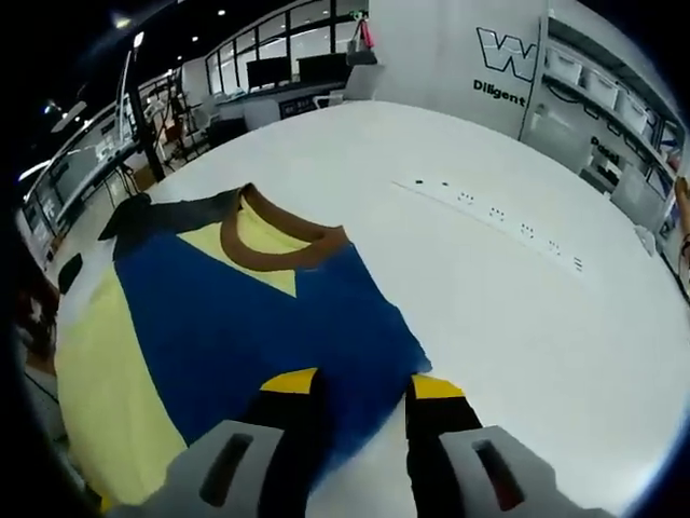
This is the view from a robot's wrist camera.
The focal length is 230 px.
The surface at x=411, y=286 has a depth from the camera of 161 mm.
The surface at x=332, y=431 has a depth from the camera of 96 mm.
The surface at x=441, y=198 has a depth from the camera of 239 mm.
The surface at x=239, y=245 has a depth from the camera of 181 mm.
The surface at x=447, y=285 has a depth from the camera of 162 mm.
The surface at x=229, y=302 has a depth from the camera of 145 mm.
